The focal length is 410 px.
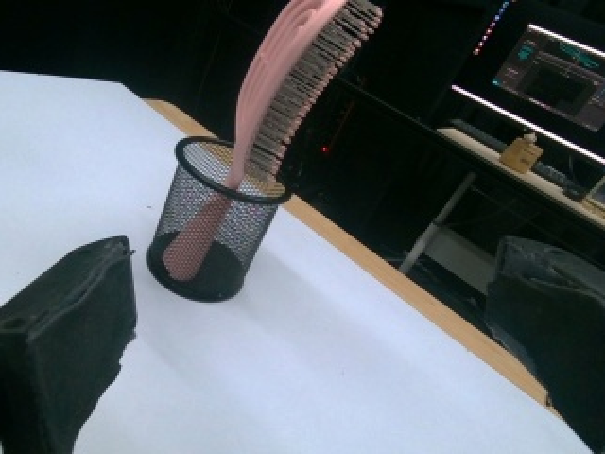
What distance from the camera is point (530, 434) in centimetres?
36.1

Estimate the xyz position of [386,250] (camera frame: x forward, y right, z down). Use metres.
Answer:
(2.034, 0.406, 0.115)

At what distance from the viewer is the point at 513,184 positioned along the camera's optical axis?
41.07 inches

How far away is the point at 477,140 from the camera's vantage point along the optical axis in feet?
4.621

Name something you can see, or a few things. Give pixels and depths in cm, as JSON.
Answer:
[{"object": "monitor", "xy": [579, 80], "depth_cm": 138.5}, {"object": "brush", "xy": [293, 78], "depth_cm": 21.2}, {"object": "cup", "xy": [220, 231], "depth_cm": 28.2}]

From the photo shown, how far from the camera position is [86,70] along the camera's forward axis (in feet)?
4.149

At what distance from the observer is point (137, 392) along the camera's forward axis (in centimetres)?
22.8

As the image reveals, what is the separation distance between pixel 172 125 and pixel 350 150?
1.554 meters

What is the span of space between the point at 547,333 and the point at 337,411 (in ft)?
0.766

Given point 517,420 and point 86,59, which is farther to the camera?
point 86,59

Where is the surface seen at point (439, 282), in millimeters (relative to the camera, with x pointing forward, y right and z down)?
(2021, 656, 268)

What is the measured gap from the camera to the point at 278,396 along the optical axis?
273 mm

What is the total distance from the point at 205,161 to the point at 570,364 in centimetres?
28.7

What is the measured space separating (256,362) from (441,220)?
1499mm

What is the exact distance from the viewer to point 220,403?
9.72 inches

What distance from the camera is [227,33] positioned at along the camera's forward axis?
1.379 meters

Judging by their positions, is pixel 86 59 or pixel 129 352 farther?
pixel 86 59

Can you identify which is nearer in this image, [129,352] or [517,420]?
[129,352]
